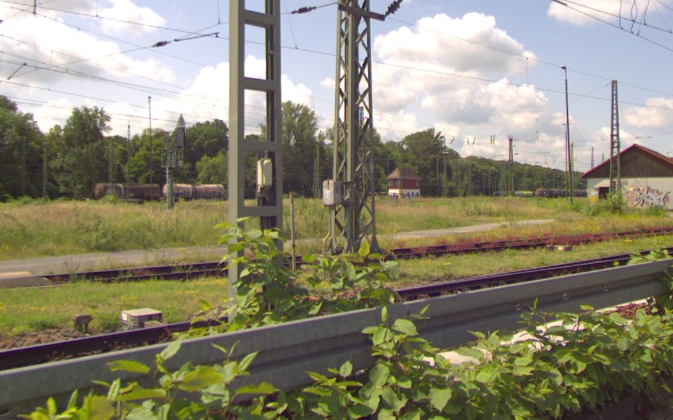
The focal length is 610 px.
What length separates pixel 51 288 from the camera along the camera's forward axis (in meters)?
10.6

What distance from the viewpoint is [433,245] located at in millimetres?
20487

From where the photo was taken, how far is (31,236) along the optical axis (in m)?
19.4

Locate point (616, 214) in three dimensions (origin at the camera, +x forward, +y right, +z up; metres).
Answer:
(37.03, 16.53, -0.25)

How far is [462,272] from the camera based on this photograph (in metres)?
13.9

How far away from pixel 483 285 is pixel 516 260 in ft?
13.9

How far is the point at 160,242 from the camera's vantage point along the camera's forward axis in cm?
2117

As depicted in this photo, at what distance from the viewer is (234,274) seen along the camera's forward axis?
45.1 ft

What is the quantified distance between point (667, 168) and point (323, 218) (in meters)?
47.0

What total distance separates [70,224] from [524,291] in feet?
50.0

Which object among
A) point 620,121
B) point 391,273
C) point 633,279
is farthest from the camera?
point 620,121

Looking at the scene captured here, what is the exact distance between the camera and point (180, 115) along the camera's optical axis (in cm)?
3601

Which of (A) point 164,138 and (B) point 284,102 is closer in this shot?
(B) point 284,102

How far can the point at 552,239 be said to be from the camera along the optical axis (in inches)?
881

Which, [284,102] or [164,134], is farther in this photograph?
[164,134]

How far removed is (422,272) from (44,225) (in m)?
12.7

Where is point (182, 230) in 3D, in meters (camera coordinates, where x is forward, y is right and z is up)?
(22.19, -5.61, -0.71)

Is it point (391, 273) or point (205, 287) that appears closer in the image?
point (205, 287)

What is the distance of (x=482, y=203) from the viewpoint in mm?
45010

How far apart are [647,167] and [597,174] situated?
15.2 feet

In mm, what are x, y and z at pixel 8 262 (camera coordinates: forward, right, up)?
(15475, -8395, -1301)

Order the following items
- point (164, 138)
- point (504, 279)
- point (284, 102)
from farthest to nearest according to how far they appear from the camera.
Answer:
point (164, 138) > point (504, 279) > point (284, 102)

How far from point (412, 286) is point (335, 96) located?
184 inches
